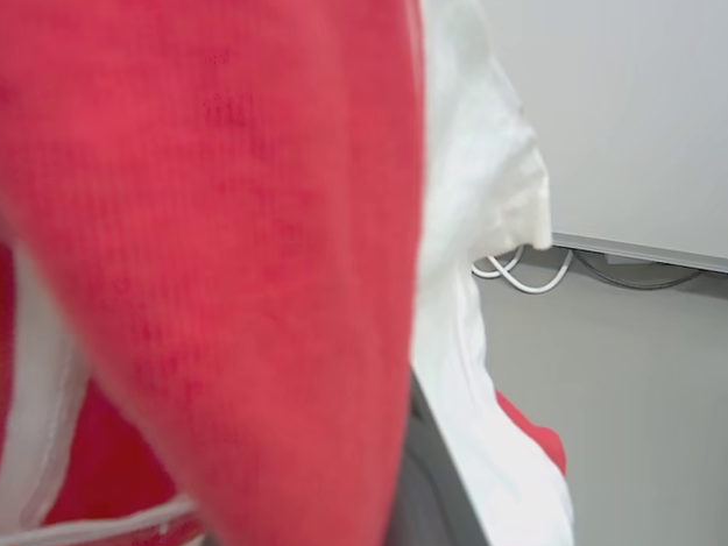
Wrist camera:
Of the point at x=609, y=13 and the point at x=694, y=224, the one with the larger depth is the point at x=694, y=224.
Checking the point at x=692, y=278 against the point at x=592, y=137, the one with less depth is the point at x=592, y=137.
Between the point at x=668, y=72 and the point at x=621, y=376, the one more in the foreground is the point at x=668, y=72.
The distance from the camera to the point at x=721, y=413 comes out to 0.583 m.
A string stretched from the point at x=592, y=137 to the point at x=721, y=413 would measure 0.316 m.
The vector from the point at x=692, y=278 to the point at x=694, y=224 has a length of 0.130 m.
